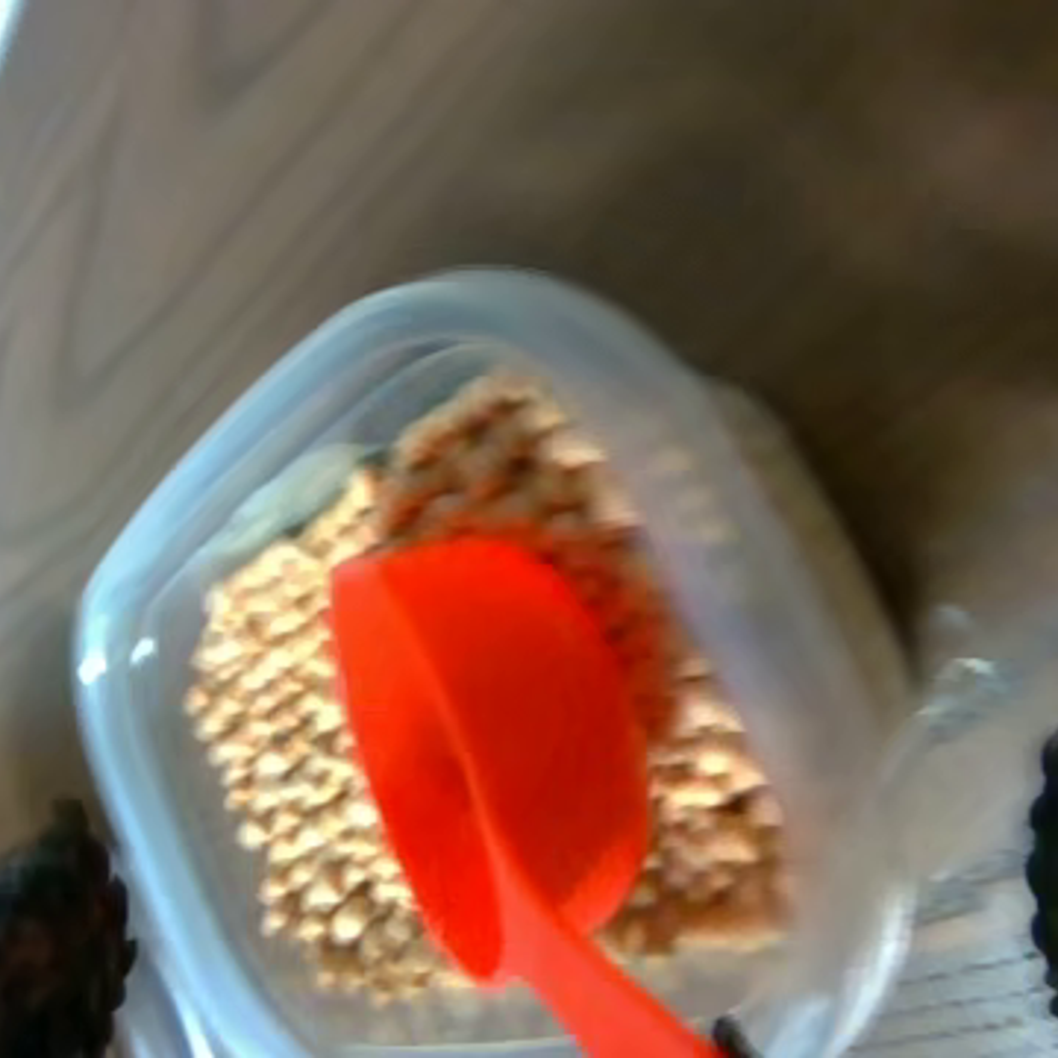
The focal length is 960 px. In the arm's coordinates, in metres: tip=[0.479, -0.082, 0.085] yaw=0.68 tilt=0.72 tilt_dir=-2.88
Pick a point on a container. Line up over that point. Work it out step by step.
Container: pixel (771, 598)
Where the gripper would land: (739, 749)
Gap right in the image ≈ 0.011 m
Gap up in the image ≈ 0.025 m
Image right, in the arm's axes = (cos(yaw), sin(yaw)) = (cos(0.68), sin(0.68)) = (0.778, 0.629)
Image up, in the arm's axes = (-sin(yaw), cos(yaw)) = (-0.629, 0.778)
Move = gap right × image right + gap up × image up = 0.011 × (0.778, 0.629) + 0.025 × (-0.629, 0.778) = (-0.007, 0.026) m
Target = tip + move = (0.479, -0.082) + (-0.007, 0.026) = (0.472, -0.056) m
Length of the move = √((-0.007)² + 0.026²) = 0.027 m
Lined up to begin with (within 0.02 m)? 0.027 ≥ 0.02, so no
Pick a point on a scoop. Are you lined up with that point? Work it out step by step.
Scoop: pixel (498, 733)
Where the gripper would land: (739, 749)
Gap right in the image ≈ -0.022 m
Gap up in the image ≈ 0.003 m
Image right, in the arm's axes = (cos(yaw), sin(yaw)) = (cos(0.68), sin(0.68)) = (0.778, 0.629)
Image up, in the arm's axes = (-sin(yaw), cos(yaw)) = (-0.629, 0.778)
Move = gap right × image right + gap up × image up = -0.022 × (0.778, 0.629) + 0.003 × (-0.629, 0.778) = (-0.019, -0.012) m
Target = tip + move = (0.479, -0.082) + (-0.019, -0.012) = (0.460, -0.094) m
Length of the move = √((-0.019)² + (-0.012)²) = 0.022 m
Lined up (within 0.02 m)? 0.022 ≥ 0.02, so no
